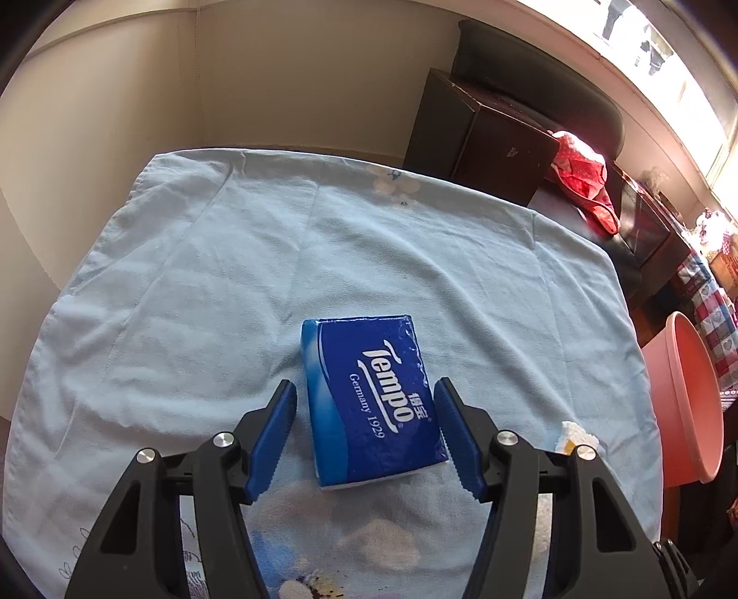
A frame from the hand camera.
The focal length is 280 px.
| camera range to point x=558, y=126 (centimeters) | 69 |
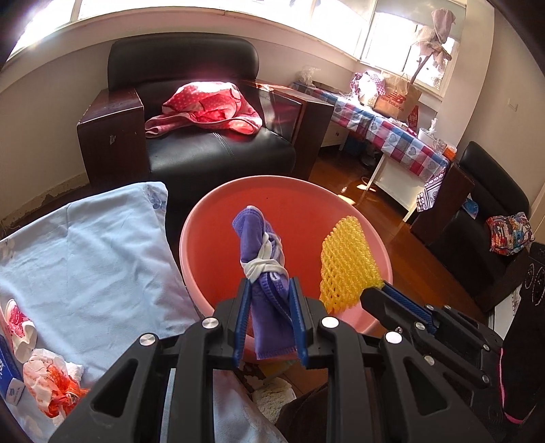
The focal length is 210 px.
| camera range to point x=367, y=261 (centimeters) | 14 |
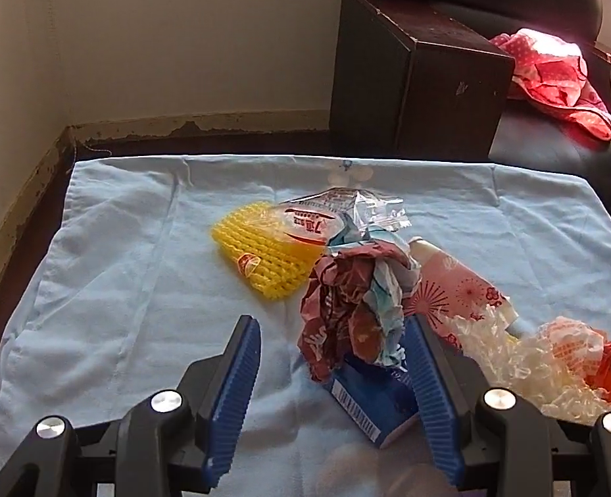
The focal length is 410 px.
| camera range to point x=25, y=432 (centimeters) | 17 |
